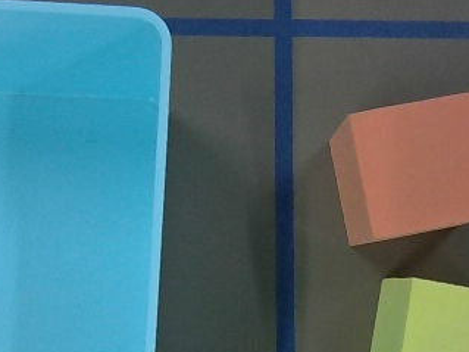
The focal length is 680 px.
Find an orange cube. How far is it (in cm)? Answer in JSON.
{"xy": [412, 167], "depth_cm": 32.2}
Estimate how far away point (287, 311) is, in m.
0.37
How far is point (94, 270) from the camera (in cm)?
36.7
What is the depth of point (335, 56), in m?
0.38
